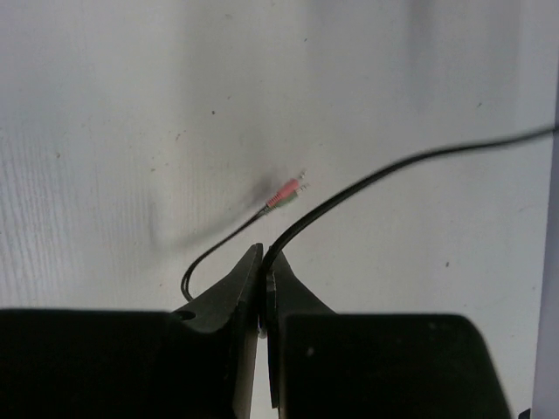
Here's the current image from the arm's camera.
What depth would a depth sensor at the camera report for the point at (239, 232)?
A. 31.3 centimeters
B. 291.9 centimeters
C. 138.7 centimeters
D. 65.9 centimeters
Answer: A
What depth would a depth sensor at the camera report for the point at (156, 251)?
A. 19.5 centimeters
B. 28.4 centimeters
Answer: B
What depth would a depth sensor at the camera report for the point at (53, 76)?
A. 10.3 centimeters
B. 24.1 centimeters
C. 6.7 centimeters
D. 15.7 centimeters
Answer: B
What depth would a depth sensor at the camera report for the point at (358, 223)?
A. 72.7 centimeters
B. 143.4 centimeters
C. 36.8 centimeters
D. 283.0 centimeters
Answer: C
